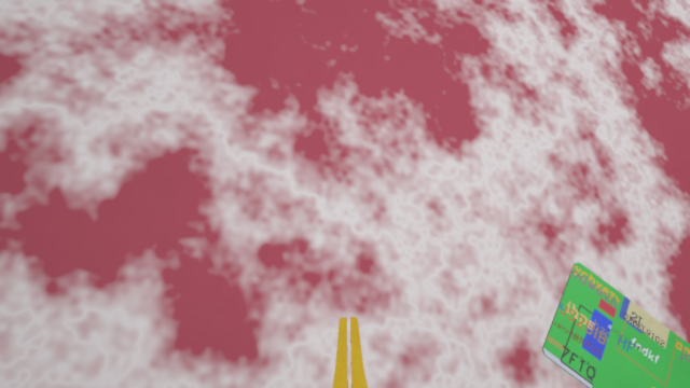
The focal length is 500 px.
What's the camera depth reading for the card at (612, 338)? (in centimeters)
24.4 centimetres
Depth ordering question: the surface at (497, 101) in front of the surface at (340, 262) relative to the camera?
no
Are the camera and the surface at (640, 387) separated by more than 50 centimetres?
no
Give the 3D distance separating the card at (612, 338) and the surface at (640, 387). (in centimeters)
2.5 centimetres
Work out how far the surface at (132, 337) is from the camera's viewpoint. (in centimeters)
18.2 centimetres
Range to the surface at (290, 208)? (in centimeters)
21.8 centimetres
